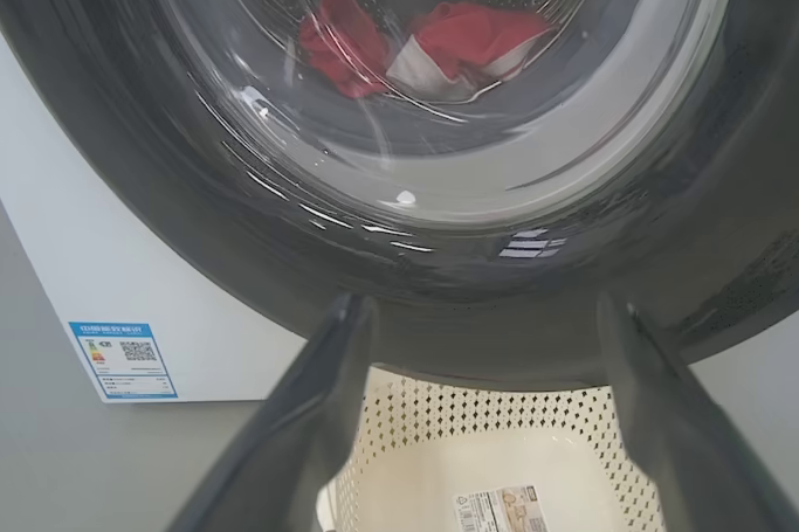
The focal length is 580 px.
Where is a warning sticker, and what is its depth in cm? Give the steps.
Position in the image: (500, 513)
Opposite edges: (460, 525), (541, 510)
Size in pixels = √((541 - 460)² + (525 - 510)²) = 82 px
Actual size ≈ 7.4 cm
Depth = focal length · actual size / size in pixels = 580 · 7.4 / 82 = 52.3 cm
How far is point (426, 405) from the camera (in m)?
0.55
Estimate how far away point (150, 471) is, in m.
0.52
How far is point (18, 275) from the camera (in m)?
0.69
